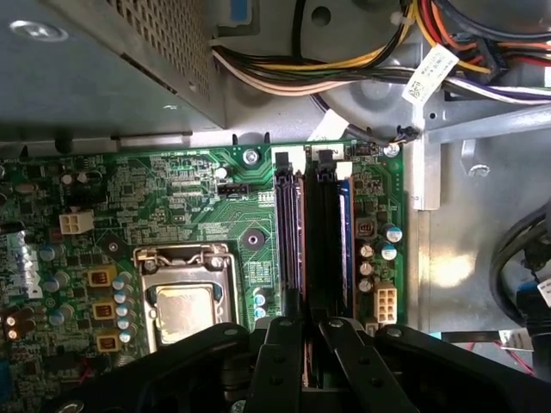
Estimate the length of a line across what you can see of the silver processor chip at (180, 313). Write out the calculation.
Physical span ≈ 3.0 cm
Endpoints: (157, 315), (213, 312)
Span in pixels = √((213 - 157)² + (315 - 312)²) = 56 px
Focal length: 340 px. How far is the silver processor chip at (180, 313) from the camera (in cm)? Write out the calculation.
Depth = focal length × physical span / span in pixels = 340 × 3.0 / 56 = 18.2 cm
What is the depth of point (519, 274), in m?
0.201
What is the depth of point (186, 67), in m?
0.105
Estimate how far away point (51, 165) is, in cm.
17.5
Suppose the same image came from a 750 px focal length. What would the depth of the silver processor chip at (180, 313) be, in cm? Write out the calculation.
Depth = focal length × physical span / span in pixels = 750 × 3.0 / 56 = 40.2 cm
